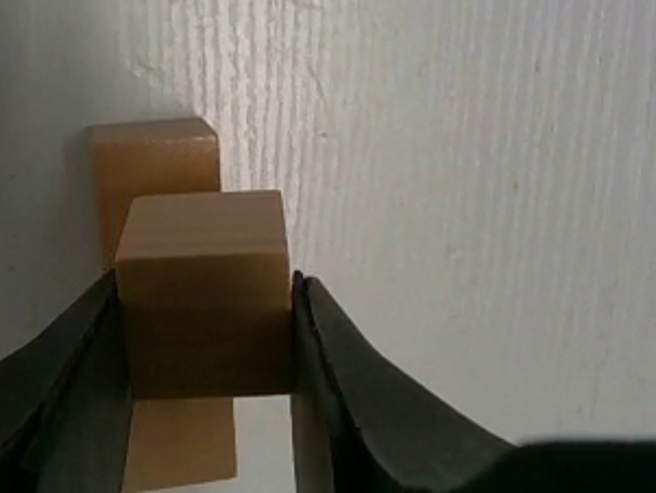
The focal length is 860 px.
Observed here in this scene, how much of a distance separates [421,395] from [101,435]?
3.7cm

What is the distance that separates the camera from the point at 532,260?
0.219 m

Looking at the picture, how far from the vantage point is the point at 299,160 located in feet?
0.639

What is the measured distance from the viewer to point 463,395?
22.5 centimetres

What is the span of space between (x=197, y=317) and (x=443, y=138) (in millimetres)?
102

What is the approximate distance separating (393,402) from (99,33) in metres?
0.117

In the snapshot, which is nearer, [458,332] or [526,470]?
[526,470]

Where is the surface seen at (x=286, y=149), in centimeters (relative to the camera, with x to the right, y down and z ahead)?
(-1.0, -2.2, 19.3)

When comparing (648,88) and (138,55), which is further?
(648,88)

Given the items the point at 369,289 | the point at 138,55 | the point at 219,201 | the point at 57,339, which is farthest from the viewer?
the point at 369,289

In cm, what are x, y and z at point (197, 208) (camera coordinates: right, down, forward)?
(-2.0, -0.6, 13.2)

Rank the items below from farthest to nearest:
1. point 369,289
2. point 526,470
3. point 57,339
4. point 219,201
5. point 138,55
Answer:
point 369,289, point 138,55, point 219,201, point 57,339, point 526,470

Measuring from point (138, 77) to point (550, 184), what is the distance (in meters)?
0.103

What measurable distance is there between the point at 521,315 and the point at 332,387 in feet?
0.448

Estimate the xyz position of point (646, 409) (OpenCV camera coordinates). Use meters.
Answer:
(0.086, 0.044, 0.242)

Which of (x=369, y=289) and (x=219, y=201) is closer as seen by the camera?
(x=219, y=201)

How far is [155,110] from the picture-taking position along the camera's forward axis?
0.182 metres

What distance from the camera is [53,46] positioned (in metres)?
0.173

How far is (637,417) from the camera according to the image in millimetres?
242

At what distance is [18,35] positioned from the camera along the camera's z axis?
17.0 centimetres

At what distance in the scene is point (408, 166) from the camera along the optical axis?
203 millimetres

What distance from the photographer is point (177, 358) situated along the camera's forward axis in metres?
0.122

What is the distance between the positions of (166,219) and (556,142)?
11.8 centimetres
